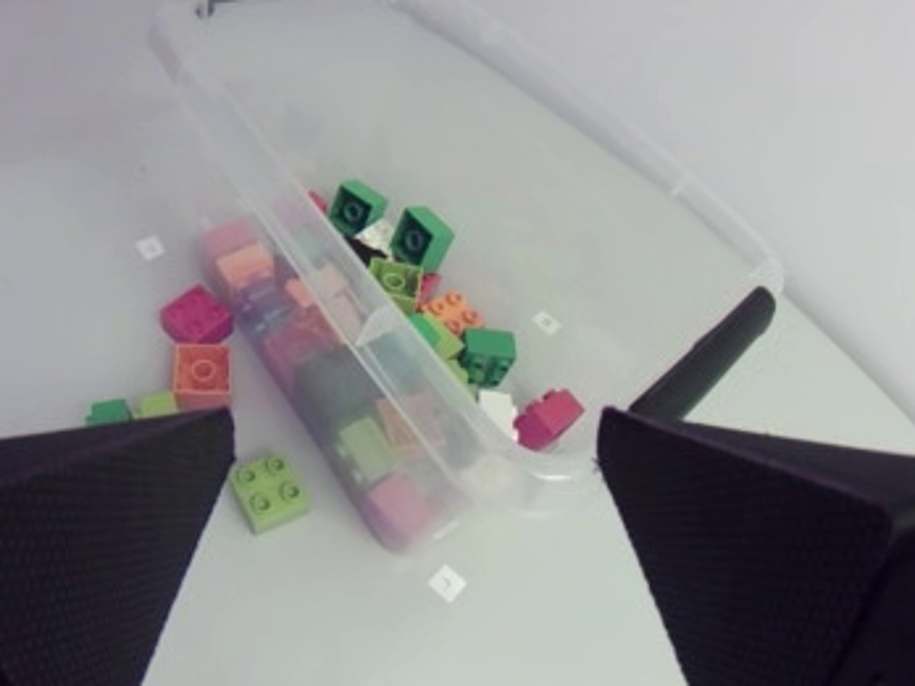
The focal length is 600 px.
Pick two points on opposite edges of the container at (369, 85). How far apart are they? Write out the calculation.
Actual size ≈ 23.2 cm
Edge pixels: (272, 373), (545, 63)
Size in pixels = √((545 - 272)² + (373 - 63)²) = 413 px
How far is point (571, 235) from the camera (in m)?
0.34
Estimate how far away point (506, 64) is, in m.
0.33
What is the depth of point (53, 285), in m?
0.33
